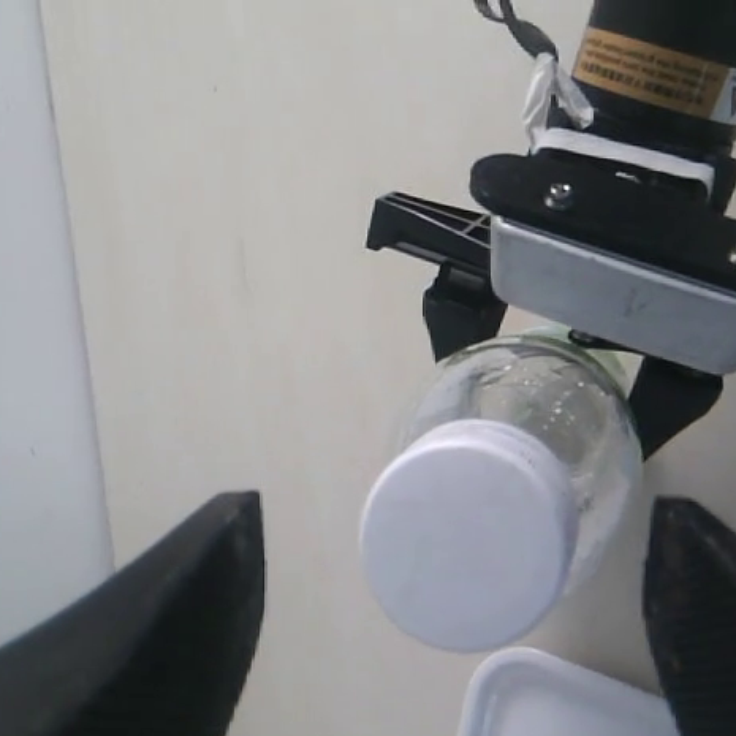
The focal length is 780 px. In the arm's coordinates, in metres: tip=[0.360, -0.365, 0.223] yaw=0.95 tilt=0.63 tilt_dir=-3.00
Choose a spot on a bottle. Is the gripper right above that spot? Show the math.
Bottle: pixel (561, 404)
Spot straight below the gripper: (512, 535)
Gap right in the picture ~ -0.008 m (measured in the arm's xy plane; from this camera angle, the point appears right of the landing spot)
Gap up in the picture ~ 0.023 m
Picture right, in the arm's axes = (cos(yaw), sin(yaw)) = (cos(0.95), sin(0.95)) = (0.582, 0.813)
Picture up, in the arm's axes = (-sin(yaw), cos(yaw)) = (-0.813, 0.582)
Move = gap right * picture right + gap up * picture up = -0.008 * (0.582, 0.813) + 0.023 * (-0.813, 0.582) = (-0.023, 0.007) m
Goal = tip + move = (0.360, -0.365) + (-0.023, 0.007) = (0.337, -0.358) m
Length of the move = sqrt((-0.023)**2 + 0.007**2) = 0.024 m
Lined up (within 0.02 m)? 0.024 >= 0.02, so no
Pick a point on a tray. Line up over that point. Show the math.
Tray: pixel (569, 714)
Spot straight below the gripper: (512, 535)
Gap right in the picture ~ -0.067 m (measured in the arm's xy plane; from this camera angle, the point appears right of the landing spot)
Gap up in the picture ~ -0.117 m
Picture right, in the arm's axes = (cos(yaw), sin(yaw)) = (cos(0.95), sin(0.95)) = (0.582, 0.813)
Picture up, in the arm's axes = (-sin(yaw), cos(yaw)) = (-0.813, 0.582)
Move = gap right * picture right + gap up * picture up = -0.067 * (0.582, 0.813) + (-0.117) * (-0.813, 0.582) = (0.056, -0.123) m
Goal = tip + move = (0.360, -0.365) + (0.056, -0.123) = (0.416, -0.488) m
Length of the move = sqrt(0.056**2 + (-0.123)**2) = 0.135 m
Lined up already (within 0.02 m)? 0.135 >= 0.02, so no
